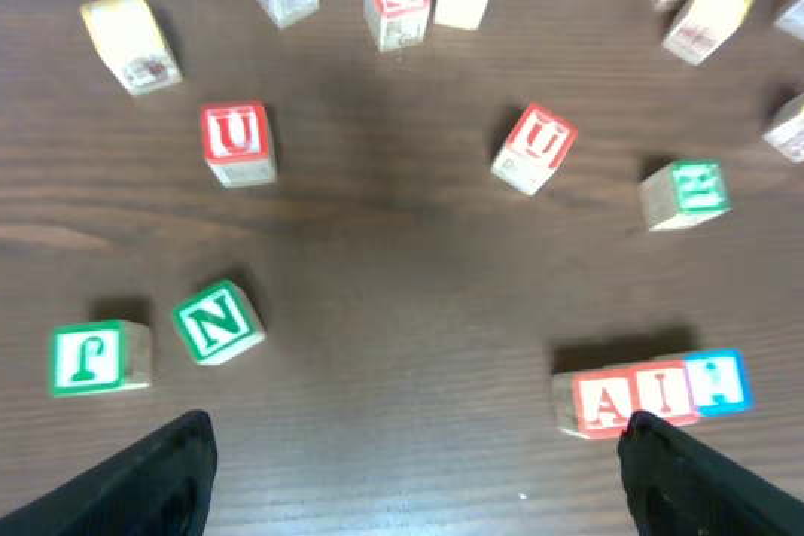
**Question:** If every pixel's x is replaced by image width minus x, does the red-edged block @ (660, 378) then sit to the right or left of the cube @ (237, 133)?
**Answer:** left

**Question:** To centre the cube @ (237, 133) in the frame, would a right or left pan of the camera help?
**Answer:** left

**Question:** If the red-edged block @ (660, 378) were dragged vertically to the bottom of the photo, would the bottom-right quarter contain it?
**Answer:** yes

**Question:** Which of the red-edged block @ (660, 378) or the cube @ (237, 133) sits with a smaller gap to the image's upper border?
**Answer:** the cube

